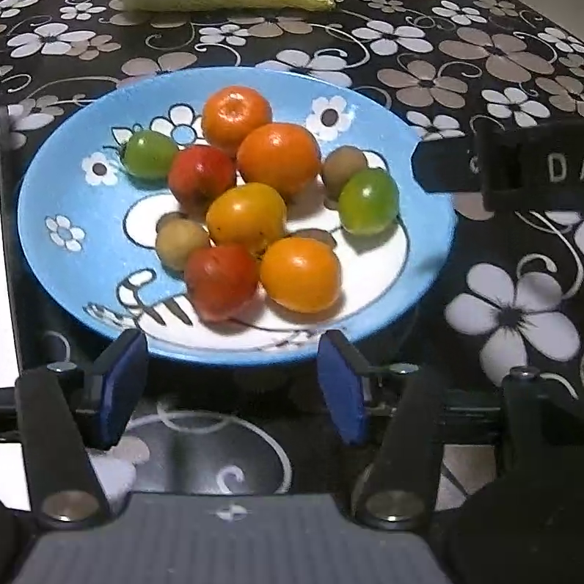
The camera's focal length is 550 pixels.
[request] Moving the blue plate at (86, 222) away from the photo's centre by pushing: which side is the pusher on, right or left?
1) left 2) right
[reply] 2
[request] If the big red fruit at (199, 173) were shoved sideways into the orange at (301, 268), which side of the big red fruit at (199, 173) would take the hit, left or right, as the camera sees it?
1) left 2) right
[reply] 2
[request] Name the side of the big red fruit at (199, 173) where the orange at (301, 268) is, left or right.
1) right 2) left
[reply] 1
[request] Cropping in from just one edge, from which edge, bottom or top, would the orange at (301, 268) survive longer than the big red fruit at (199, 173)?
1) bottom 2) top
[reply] 2
